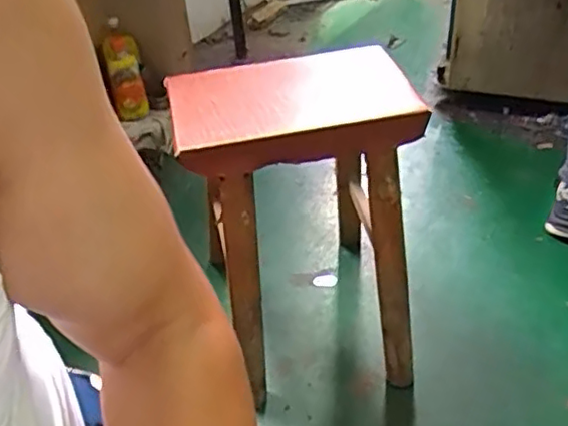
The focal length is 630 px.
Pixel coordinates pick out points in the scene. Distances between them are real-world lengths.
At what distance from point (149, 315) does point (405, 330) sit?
0.883 metres

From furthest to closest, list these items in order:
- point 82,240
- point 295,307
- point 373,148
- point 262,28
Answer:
point 262,28 → point 295,307 → point 373,148 → point 82,240

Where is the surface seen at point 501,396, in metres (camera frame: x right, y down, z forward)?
(0.382, 0.322, 1.094)

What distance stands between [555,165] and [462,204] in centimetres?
28.5

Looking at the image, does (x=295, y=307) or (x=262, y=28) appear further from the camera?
(x=262, y=28)

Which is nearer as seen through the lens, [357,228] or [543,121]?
[357,228]

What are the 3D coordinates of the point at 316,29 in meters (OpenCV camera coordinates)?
(0.125, -0.712, 2.440)

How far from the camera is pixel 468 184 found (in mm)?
1584

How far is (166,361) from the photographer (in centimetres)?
35.6

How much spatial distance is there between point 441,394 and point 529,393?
153mm

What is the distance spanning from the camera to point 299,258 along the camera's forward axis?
1.423 meters

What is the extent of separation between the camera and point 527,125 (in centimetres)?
178.2

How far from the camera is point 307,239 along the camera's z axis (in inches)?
58.61

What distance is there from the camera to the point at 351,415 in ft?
3.616

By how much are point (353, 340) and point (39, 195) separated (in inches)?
41.55

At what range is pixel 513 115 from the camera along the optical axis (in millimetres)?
1813

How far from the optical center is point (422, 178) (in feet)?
5.354

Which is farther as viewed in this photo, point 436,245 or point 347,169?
point 436,245

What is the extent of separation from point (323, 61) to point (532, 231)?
692mm

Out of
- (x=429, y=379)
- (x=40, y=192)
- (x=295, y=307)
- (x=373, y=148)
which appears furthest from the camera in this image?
(x=295, y=307)

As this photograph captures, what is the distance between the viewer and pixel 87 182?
0.921 feet

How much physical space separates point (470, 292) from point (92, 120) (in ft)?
3.713

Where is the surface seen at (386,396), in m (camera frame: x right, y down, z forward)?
(0.183, 0.328, 1.120)
